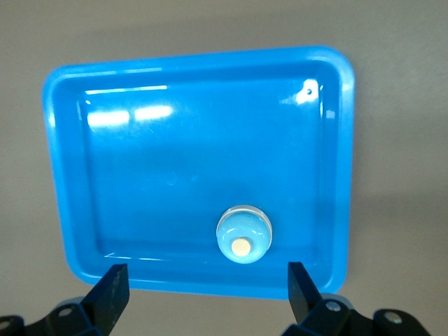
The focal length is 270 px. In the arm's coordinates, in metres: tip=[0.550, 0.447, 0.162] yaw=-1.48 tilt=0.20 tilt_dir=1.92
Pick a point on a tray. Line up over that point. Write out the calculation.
Tray: at (170, 141)
Where the gripper would land: (241, 197)
Gap right in the picture ≈ -0.083 m
Gap up in the picture ≈ 0.066 m
Picture right, in the arm's axes = (cos(yaw), sin(yaw)) = (cos(-1.48), sin(-1.48)) = (0.091, -0.996)
Picture up, in the arm's axes = (-sin(yaw), cos(yaw)) = (0.996, 0.091)
Move = gap right * picture right + gap up * picture up = -0.083 * (0.091, -0.996) + 0.066 * (0.996, 0.091) = (0.058, 0.089) m
Goal = tip + move = (0.550, 0.447) + (0.058, 0.089) = (0.608, 0.536) m
Length of the move = sqrt(0.058^2 + 0.089^2) = 0.106 m
Lined up already (within 0.02 m)? 0.106 >= 0.02, so no
